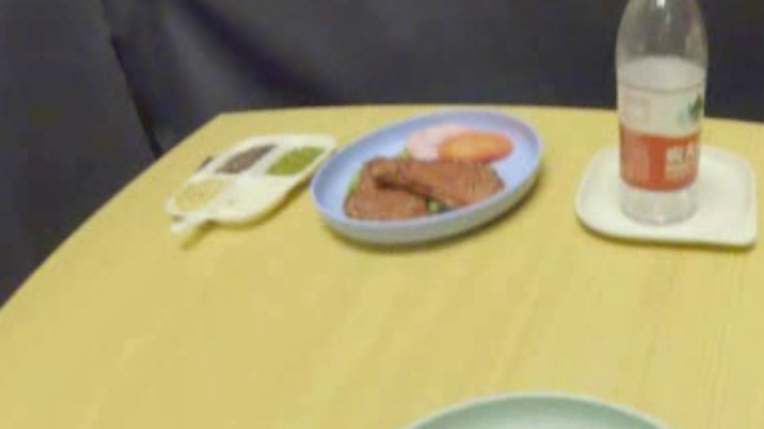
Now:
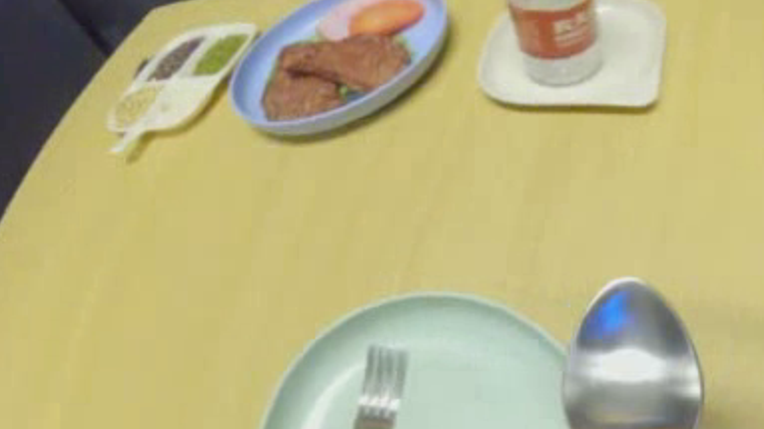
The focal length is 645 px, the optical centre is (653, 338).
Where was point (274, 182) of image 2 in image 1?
[351, 285]
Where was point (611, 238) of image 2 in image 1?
[722, 363]
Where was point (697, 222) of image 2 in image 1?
out of view
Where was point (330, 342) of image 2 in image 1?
out of view
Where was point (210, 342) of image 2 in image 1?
out of view
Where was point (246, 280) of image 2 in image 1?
[308, 373]
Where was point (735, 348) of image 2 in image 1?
out of view
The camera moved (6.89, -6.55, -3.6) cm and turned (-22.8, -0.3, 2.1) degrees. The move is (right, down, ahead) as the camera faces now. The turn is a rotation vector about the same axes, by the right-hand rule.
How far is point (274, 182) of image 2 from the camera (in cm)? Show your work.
In image 1: (351, 285)
Lens distortion: too large to triangulate
Depth ~ 42.6 cm
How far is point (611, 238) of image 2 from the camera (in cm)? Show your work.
In image 1: (722, 363)
Lens distortion: too large to triangulate
Depth ~ 40.0 cm
